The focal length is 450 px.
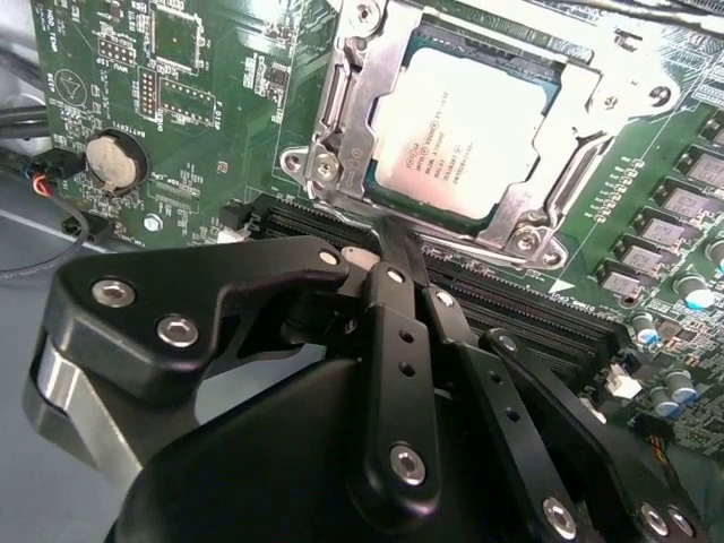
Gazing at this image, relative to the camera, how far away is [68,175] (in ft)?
0.56

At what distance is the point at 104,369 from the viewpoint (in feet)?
0.22

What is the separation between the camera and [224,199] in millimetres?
171

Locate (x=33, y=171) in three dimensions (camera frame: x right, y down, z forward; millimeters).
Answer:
(-119, -35, 161)

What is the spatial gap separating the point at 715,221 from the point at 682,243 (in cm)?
1.1

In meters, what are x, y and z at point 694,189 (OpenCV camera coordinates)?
(0.096, -0.023, 0.128)

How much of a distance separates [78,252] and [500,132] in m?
0.17

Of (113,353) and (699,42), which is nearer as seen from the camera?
(113,353)

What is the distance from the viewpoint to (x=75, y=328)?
66 mm

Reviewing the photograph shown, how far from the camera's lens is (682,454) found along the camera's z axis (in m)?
0.19

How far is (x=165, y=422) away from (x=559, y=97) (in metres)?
0.12

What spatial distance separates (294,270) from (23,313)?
0.12 metres

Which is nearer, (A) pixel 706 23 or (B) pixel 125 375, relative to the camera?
(B) pixel 125 375

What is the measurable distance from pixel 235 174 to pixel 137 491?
12.7 centimetres

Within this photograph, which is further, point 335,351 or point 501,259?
point 501,259

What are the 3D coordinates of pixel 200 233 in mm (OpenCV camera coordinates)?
(-65, -14, 182)

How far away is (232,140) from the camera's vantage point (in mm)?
156

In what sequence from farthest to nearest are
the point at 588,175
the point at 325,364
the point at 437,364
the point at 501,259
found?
the point at 501,259 > the point at 588,175 > the point at 437,364 > the point at 325,364

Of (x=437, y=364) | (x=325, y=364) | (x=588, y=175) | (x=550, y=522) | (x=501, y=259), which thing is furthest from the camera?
(x=501, y=259)

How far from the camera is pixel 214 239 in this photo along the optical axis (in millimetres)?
182

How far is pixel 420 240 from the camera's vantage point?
0.518 ft

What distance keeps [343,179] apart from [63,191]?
125 mm

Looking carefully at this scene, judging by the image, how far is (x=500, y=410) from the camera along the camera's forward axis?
3.35 inches
